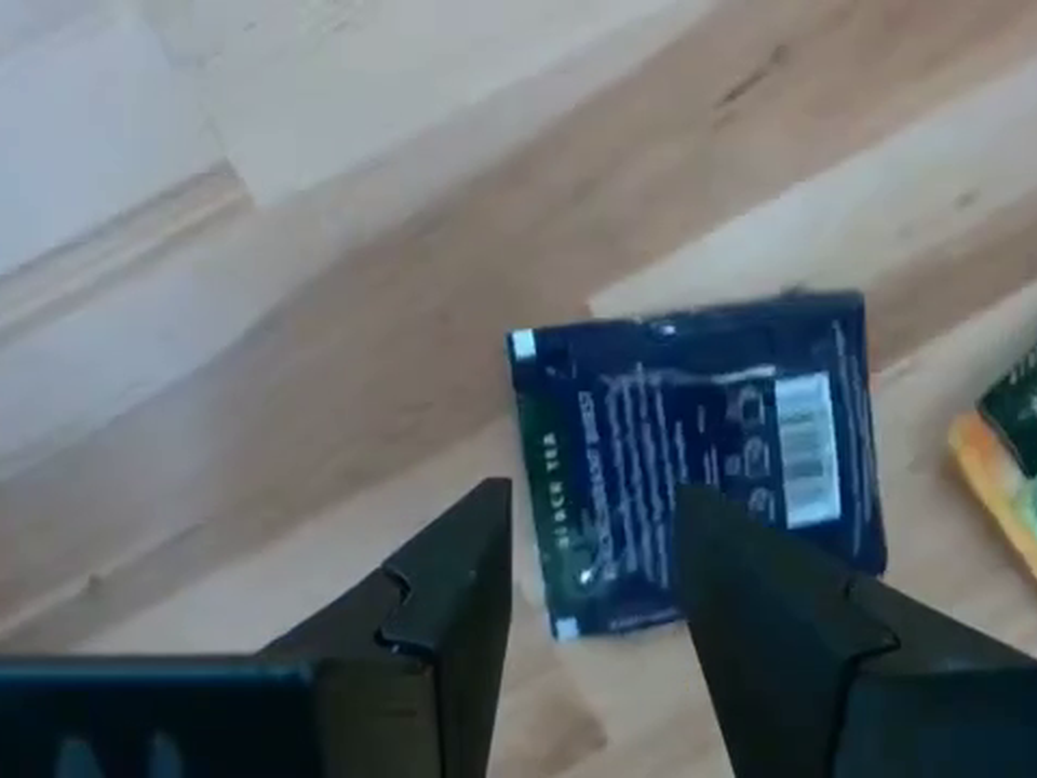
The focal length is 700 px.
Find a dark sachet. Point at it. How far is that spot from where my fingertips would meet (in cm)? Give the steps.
Where the fingertips would meet: at (607, 517), depth ≈ 11.0 cm
Dark sachet: at (714, 396), depth ≈ 13.8 cm
Ahead = object depth - fingertip depth = 13.8 - 11.0 = 2.8 cm
Right of the fingertips ≈ 2.4 cm
Down from the fingertips ≈ -1.9 cm
Distance = √(ahead² + right² + down²) = √(2.8² + 2.4² + (-1.9)²) = 4.1 cm
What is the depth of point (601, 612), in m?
0.141
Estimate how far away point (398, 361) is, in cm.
13.6
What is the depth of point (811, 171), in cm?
14.5
